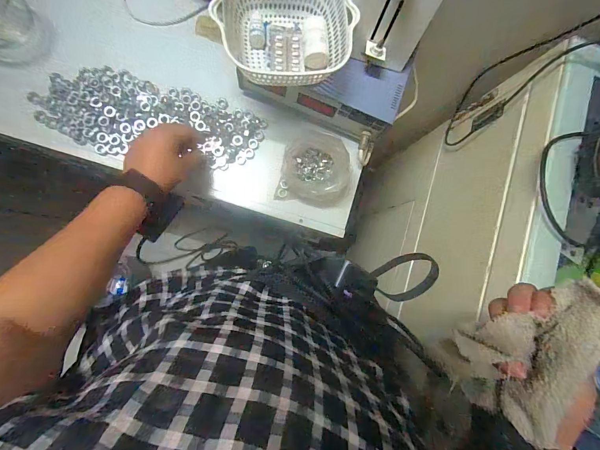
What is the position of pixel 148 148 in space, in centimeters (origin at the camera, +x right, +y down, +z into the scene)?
(-19.0, -9.5, 38.5)

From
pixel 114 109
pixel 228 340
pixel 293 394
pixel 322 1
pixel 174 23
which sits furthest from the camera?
pixel 174 23

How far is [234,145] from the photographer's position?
1.725 feet

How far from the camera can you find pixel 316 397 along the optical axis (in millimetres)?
192

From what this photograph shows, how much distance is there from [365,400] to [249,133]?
44.2 cm

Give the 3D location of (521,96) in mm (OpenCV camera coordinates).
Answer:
(377, -218, 523)

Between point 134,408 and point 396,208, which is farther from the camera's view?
point 396,208

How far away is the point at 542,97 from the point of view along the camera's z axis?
1.564 feet

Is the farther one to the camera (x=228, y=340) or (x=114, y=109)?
(x=114, y=109)

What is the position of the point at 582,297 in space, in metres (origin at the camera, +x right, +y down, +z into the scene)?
(0.192, 0.049, 0.209)

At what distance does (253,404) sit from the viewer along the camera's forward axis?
164 mm

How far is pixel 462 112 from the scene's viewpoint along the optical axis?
696 mm

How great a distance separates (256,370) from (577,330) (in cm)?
20.6

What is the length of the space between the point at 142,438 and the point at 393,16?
1.679 ft

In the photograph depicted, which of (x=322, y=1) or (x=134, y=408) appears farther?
(x=322, y=1)

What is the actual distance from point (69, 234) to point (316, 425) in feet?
0.930

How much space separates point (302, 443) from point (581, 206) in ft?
1.932

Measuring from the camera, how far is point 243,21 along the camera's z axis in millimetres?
450

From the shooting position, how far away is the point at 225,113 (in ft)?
1.743

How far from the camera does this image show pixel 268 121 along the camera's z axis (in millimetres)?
548

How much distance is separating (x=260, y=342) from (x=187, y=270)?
223mm

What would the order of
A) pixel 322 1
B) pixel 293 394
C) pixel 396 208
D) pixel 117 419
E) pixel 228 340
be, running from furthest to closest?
pixel 396 208 > pixel 322 1 > pixel 228 340 > pixel 293 394 > pixel 117 419

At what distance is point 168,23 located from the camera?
0.559 m
